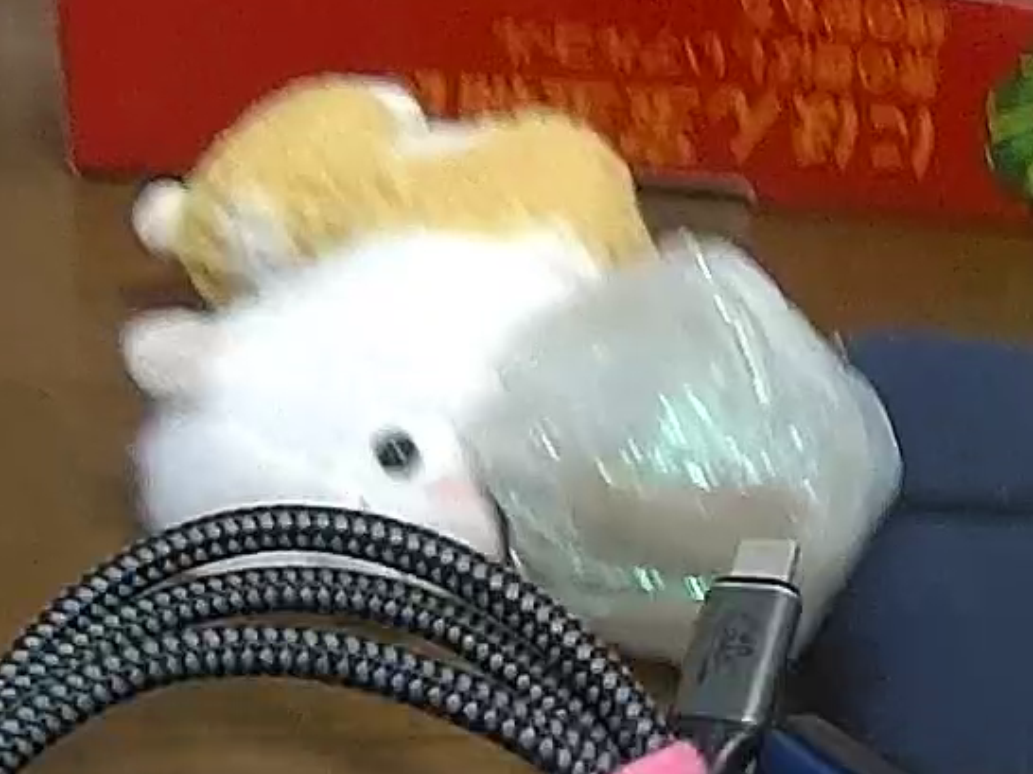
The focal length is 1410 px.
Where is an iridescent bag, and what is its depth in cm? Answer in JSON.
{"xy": [691, 438], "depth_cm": 18.5}
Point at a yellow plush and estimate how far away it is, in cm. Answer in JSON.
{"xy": [426, 173], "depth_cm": 25.8}
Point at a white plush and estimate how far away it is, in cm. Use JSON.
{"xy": [313, 400], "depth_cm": 22.0}
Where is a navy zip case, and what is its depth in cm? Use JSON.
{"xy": [1032, 627], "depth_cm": 18.5}
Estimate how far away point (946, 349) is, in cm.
26.1
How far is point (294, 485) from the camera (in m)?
0.213
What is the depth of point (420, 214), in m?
0.250
